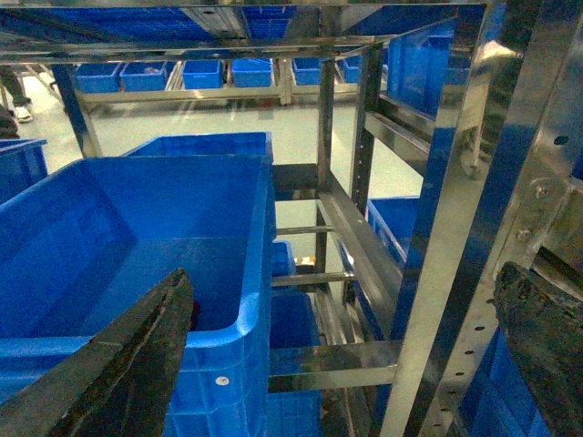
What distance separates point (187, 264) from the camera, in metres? 0.648m.
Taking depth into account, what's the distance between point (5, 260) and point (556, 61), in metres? 0.614m.
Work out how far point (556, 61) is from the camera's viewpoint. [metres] 0.255m.
